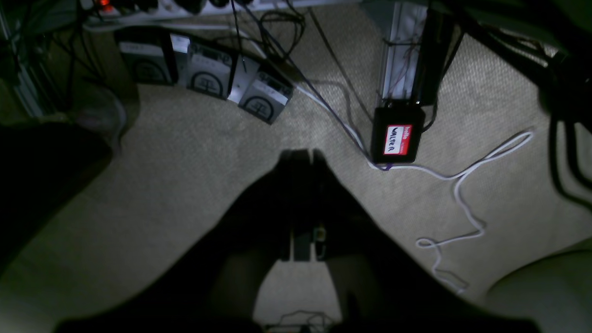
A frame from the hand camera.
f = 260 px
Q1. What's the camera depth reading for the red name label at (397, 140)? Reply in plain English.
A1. The camera is 58.5 centimetres from the red name label at (397, 140).

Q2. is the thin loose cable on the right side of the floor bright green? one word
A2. No

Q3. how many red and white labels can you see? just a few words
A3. Just one

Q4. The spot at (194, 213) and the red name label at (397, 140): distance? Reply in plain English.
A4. I get 69.6 centimetres.

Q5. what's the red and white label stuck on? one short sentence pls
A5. It's on a small black box.

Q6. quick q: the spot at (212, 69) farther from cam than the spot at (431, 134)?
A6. No.

